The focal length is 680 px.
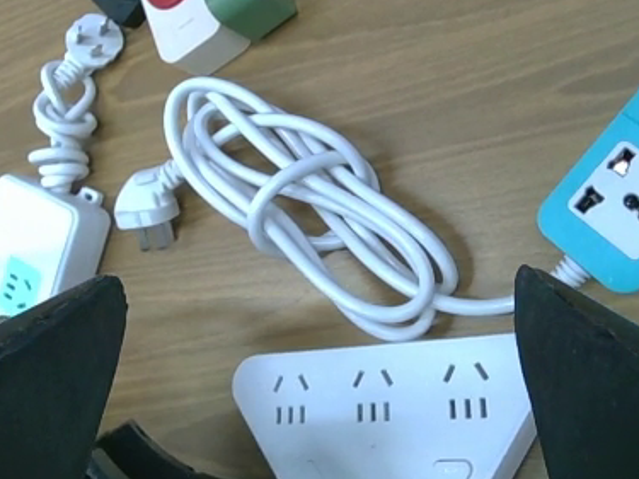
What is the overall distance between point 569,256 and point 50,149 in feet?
0.996

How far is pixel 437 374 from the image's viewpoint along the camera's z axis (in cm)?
28.0

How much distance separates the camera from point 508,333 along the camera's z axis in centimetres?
29.8

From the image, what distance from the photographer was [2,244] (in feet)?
1.372

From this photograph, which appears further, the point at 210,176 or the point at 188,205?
the point at 188,205

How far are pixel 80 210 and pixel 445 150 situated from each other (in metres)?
0.215

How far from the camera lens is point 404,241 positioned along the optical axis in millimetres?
297

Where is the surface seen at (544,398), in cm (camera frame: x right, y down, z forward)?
(4.2, 3.0, 12.7)

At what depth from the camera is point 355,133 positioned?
0.339 meters

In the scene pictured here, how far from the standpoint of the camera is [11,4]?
0.478 m

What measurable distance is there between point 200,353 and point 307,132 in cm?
14.4

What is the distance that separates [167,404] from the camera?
1.275ft

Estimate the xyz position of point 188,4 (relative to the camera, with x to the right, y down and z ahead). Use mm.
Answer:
(-71, -127, 359)

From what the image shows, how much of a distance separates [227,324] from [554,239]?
0.186 m

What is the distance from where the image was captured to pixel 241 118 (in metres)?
0.326

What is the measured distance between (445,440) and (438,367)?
0.029m

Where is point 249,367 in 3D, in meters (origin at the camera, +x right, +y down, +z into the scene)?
(-0.033, 0.061, 0.329)

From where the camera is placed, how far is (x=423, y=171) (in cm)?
32.1

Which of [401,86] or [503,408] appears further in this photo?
[401,86]

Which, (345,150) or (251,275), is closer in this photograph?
(345,150)

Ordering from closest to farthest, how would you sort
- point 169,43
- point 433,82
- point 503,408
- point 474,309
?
point 503,408 → point 474,309 → point 433,82 → point 169,43

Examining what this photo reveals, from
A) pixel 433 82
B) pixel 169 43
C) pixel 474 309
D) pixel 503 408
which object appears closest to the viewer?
pixel 503 408

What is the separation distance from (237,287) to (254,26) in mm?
139
